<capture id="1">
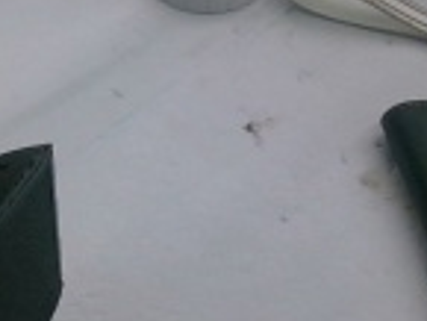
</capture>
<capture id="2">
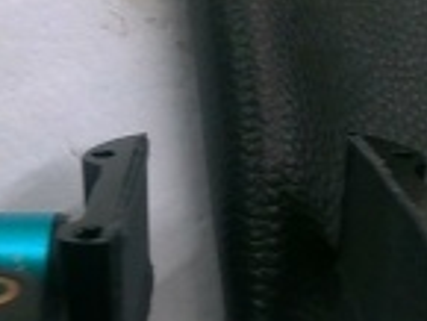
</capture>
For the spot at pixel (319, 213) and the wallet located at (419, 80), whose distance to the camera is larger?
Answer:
The wallet located at (419, 80) is the farther one.
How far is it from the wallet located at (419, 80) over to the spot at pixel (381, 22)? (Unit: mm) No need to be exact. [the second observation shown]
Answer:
It comes to 15 mm.
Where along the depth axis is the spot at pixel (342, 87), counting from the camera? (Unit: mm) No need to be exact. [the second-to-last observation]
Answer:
Somewhere near 280 mm.
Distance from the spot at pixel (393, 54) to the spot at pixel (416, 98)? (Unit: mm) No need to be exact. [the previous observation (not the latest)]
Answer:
Close to 28 mm.
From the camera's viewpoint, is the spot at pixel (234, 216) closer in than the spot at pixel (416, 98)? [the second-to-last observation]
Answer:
Yep.
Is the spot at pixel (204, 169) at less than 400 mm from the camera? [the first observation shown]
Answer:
Yep.
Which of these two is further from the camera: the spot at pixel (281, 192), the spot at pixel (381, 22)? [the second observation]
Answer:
I think the spot at pixel (381, 22).
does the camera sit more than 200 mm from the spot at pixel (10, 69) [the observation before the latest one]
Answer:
Yep.
